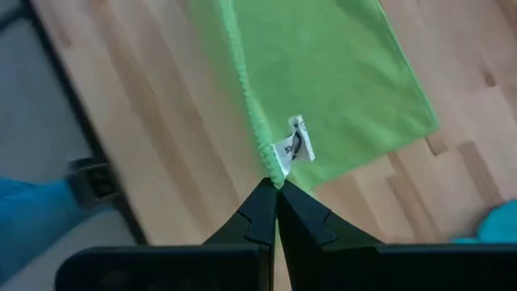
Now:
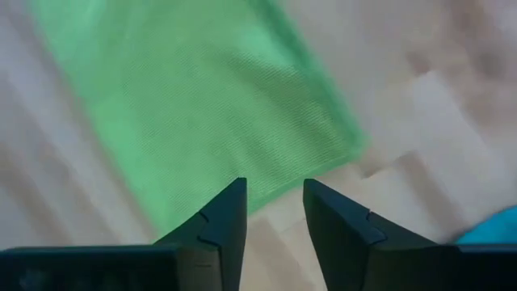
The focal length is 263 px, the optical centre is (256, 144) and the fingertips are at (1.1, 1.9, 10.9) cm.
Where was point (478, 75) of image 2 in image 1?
out of view
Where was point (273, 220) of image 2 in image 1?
[358, 179]
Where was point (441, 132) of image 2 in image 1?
[496, 131]
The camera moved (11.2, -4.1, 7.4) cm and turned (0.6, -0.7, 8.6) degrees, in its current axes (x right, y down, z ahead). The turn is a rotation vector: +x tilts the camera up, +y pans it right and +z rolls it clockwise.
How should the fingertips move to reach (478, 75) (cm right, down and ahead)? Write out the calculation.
Same point in image 1: out of view, so can't triangulate
Depth ≈ 19.4 cm
Right of the camera ≈ 16.6 cm
Down from the camera ≈ -5.2 cm
Offset = (right, down, depth) - fingertips = (16.6, -5.2, 19.4) - (1.1, 1.9, 10.9) = (15.5, -7.1, 8.5) cm
Between the fingers? no
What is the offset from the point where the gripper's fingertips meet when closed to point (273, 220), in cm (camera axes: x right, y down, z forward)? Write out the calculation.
Same point in image 1: (358, 179)
Lens distortion: small
With the camera's turn undone = (358, 179) rotated by (-0.6, 0.7, -8.6) degrees = (366, 166)
Shift in x = 366 - 273 = 93 px
Pixels from centre = 366 - 256 = 110 px
Depth = (focal length * move right - pixels from centre * move ahead) / shift = (263 * 11.2 - 110 * 7.4) / 93 = (2945.6 - 814) / 93 = 2131.6 / 93 = 22.9 cm
Right of the camera = (x - centre x) * depth / focal length = (273 - 256) * 22.9 / 263 = 1.5 cm
Down from the camera = (y - centre y) * depth / focal length = (220 - 144) * 22.9 / 263 = 6.6 cm
Offset = (right, down, depth) - fingertips = (1.5, 6.6, 22.9) - (1.1, 1.9, 10.9) = (0.4, 4.7, 12.0) cm
Between the fingers? no
